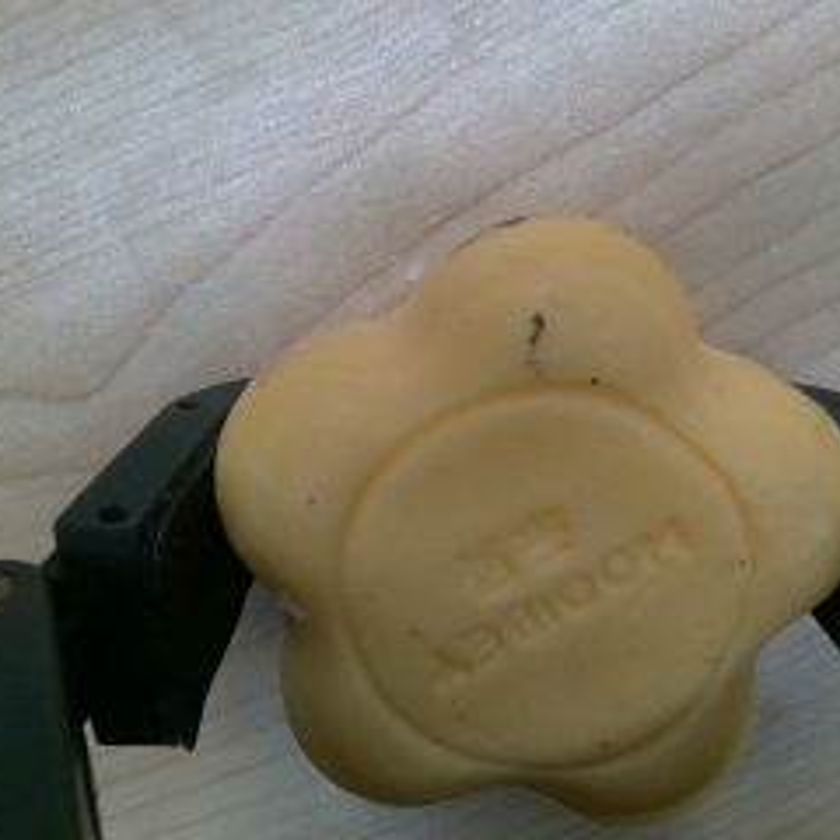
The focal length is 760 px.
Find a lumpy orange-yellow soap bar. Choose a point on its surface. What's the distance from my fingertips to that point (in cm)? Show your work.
Where the fingertips would meet: at (502, 470), depth ≈ 11.4 cm
Lumpy orange-yellow soap bar: at (544, 498), depth ≈ 6.1 cm
Ahead = object depth - fingertip depth = 6.1 - 11.4 = -5.3 cm
Right of the fingertips ≈ -0.1 cm
Down from the fingertips ≈ -0.1 cm
Straight-line distance = sqrt(ahead^2 + right^2 + down^2) = sqrt((-5.3)^2 + (-0.1)^2 + (-0.1)^2) = 5.3 cm
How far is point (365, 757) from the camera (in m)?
0.068
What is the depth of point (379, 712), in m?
0.066
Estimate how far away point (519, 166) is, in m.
0.094
